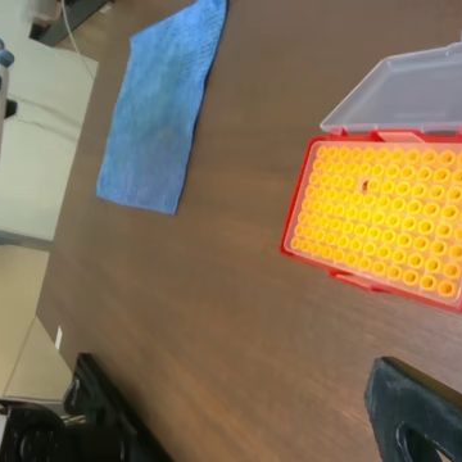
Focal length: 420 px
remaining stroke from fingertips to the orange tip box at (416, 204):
13.2 centimetres
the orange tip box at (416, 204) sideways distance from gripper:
Right 12.5 centimetres
